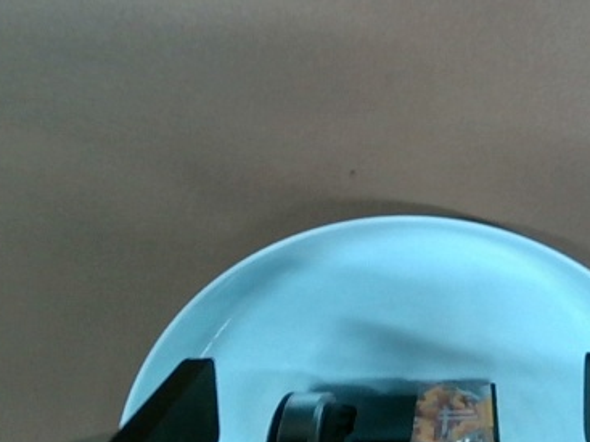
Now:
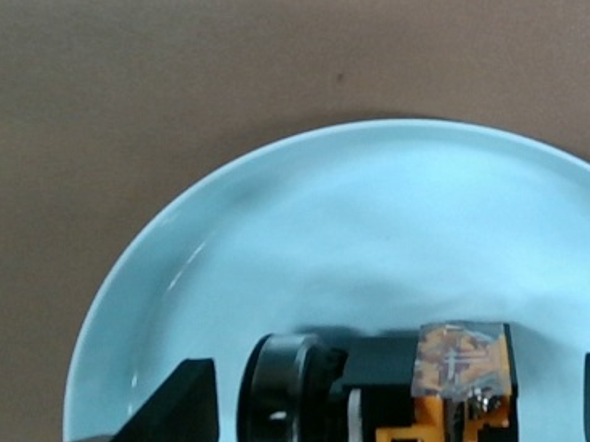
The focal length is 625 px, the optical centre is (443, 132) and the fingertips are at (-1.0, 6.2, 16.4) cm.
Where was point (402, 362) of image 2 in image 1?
[403, 419]
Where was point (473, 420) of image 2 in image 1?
out of view
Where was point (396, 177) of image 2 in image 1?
[399, 260]
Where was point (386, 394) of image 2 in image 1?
out of view
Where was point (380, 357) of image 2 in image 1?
[384, 415]
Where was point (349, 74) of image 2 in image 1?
[360, 170]
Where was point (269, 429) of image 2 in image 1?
out of view
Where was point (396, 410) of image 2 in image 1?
out of view
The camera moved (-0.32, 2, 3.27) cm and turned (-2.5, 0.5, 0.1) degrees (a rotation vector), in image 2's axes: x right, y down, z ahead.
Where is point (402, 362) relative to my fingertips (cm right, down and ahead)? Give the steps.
In image 1: (403, 419)
Lens distortion: small
With the camera's turn undone = (403, 419) rotated by (2.5, -0.5, -0.1) degrees = (399, 387)
Shift in y = 387 − 362 = 25 px
Pixels from centre = 387 − 132 = 255 px
Depth = (focal length × move down − pixels from centre × move ahead) ÷ shift = (625 × 2 − 255 × 3.27) ÷ 25 = (1250 − 833.85) ÷ 25 = 416.15 ÷ 25 = 16.6 cm
Right of the camera = (x − centre x) × depth ÷ focal length = (402 − 443) × 16.6 ÷ 625 = -1.1 cm
Down from the camera = (y − centre y) × depth ÷ focal length = (362 − 132) × 16.6 ÷ 625 = 6.1 cm
From the fingertips = (right, down, depth) − fingertips = (-1.1, 6.1, 16.6) − (-1.0, 6.2, 16.4) = (-0.1, -0.1, 0.2) cm
Between the fingers? yes
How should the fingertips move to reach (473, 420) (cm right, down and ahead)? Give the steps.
In image 1: out of view, so can't triangulate
Depth ≈ 14.7 cm
Right of the camera = (x − centre x) × depth ÷ focal length = (473 − 443) × 14.7 ÷ 625 = 0.7 cm
Down from the camera = (y − centre y) × depth ÷ focal length = (420 − 132) × 14.7 ÷ 625 = 6.8 cm
From the fingertips = (right, down, depth) − fingertips = (0.7, 6.8, 14.7) − (-1.0, 6.2, 16.4) = (1.7, 0.6, -1.7) cm
Between the fingers? yes
